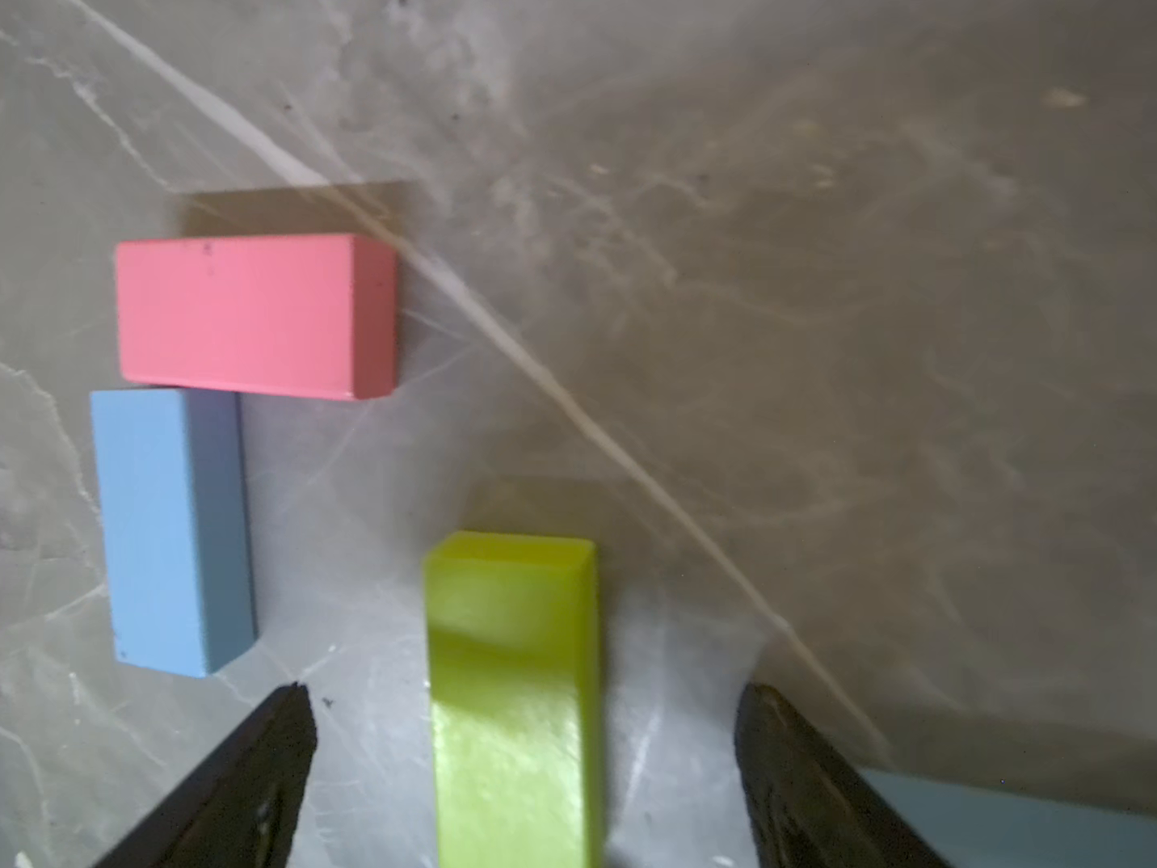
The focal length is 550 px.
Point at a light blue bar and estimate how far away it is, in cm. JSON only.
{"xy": [1016, 841], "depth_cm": 8.8}
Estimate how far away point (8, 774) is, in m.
0.172
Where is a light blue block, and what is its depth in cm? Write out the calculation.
Pixel: (170, 437)
Endpoints: (163, 388), (185, 674)
Apparent span = √((185 − 163)² + (674 − 388)²) = 287 px
Actual span ≈ 6.1 cm
Distance from the camera = focal length × actual span ÷ apparent span = 550 × 6.1 ÷ 287 = 11.7 cm
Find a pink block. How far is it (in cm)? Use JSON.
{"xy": [240, 313], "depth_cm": 10.8}
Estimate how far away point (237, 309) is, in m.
0.108
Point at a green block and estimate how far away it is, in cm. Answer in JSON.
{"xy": [509, 589], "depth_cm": 9.5}
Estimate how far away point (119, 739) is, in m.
0.154
